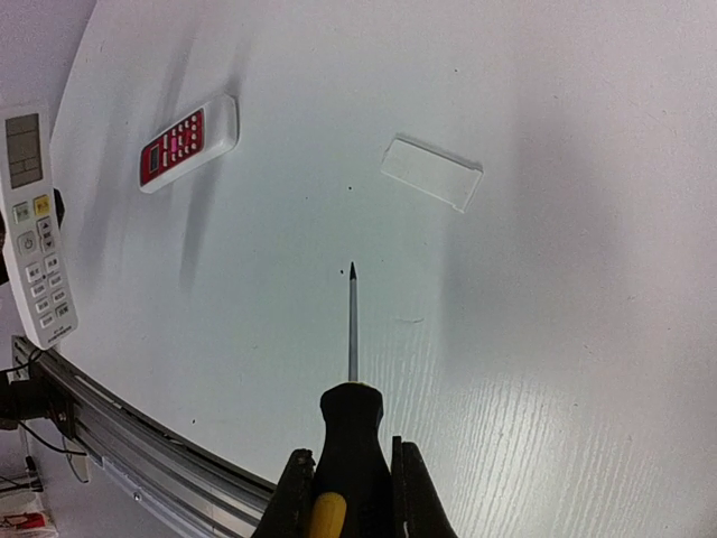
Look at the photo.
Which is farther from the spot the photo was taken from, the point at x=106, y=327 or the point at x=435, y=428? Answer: The point at x=106, y=327.
